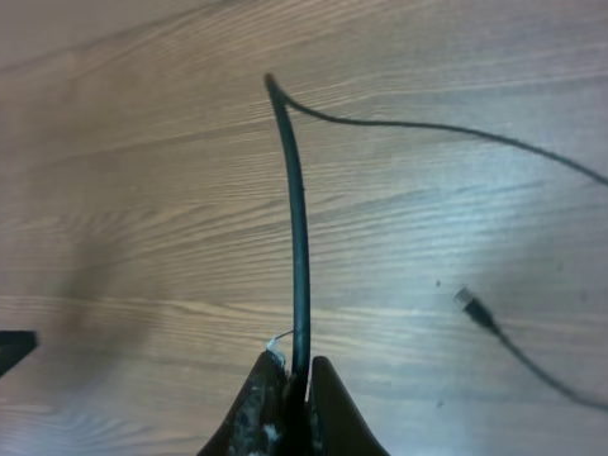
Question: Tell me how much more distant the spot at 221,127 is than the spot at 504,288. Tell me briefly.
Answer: My estimate is 13.3cm.

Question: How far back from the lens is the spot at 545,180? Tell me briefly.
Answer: 36.2cm or so.

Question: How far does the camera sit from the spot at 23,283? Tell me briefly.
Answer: Estimated at 65.5cm.

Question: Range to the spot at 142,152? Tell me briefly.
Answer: It's 55.8cm away.

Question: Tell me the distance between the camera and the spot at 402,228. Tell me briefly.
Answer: The camera is 41.3cm from the spot at 402,228.

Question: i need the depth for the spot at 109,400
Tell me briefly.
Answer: Maybe 57.2cm.

